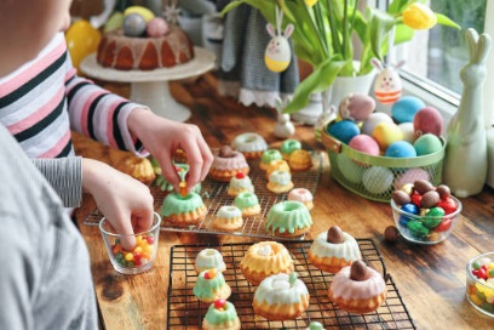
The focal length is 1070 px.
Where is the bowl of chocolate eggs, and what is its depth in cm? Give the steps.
Location: (425, 211)
Endpoints: (391, 202), (457, 220)
Span in the image = √((457 - 391)² + (220 - 202)²) = 68 px
True span ≈ 9.5 cm
Distance = focal length · true span / span in the image = 1070 · 9.5 / 68 = 149.5 cm
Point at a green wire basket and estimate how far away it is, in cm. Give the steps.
Location: (379, 169)
Endpoints: (331, 164), (441, 175)
Span in the image = √((441 - 331)² + (175 - 164)²) = 111 px
True span ≈ 16.8 cm
Distance = focal length · true span / span in the image = 1070 · 16.8 / 111 = 161.9 cm
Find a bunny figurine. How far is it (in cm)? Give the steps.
Location: (469, 125)
Endpoints: (461, 197), (476, 32)
Span in the image = √((476 - 461)² + (197 - 32)²) = 166 px
True span ≈ 25.1 cm
Distance = focal length · true span / span in the image = 1070 · 25.1 / 166 = 161.8 cm
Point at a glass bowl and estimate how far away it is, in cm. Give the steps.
Location: (425, 225)
Endpoints: (395, 223), (455, 223)
Span in the image = 455 - 395 = 60 px
True span ≈ 8.4 cm
Distance = focal length · true span / span in the image = 1070 · 8.4 / 60 = 149.8 cm
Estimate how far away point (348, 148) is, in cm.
164.5
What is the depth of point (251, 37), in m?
1.99
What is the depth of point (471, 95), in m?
1.60
